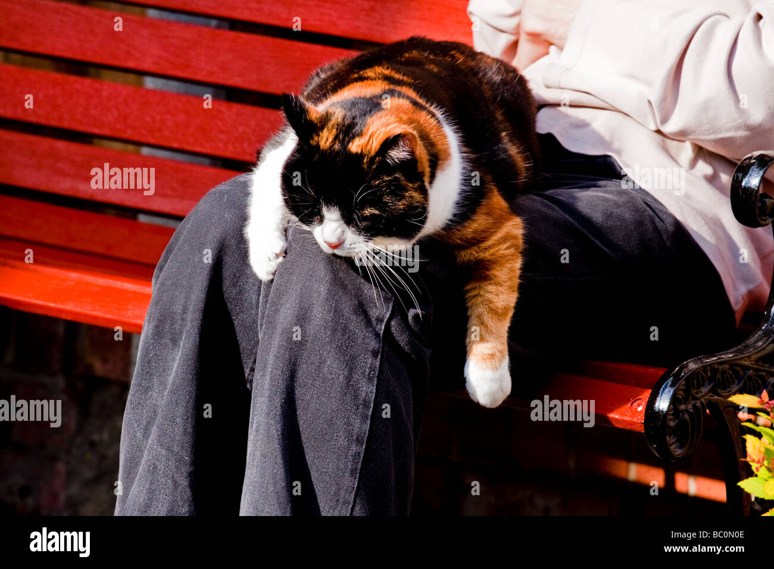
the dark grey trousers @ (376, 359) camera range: 800 mm
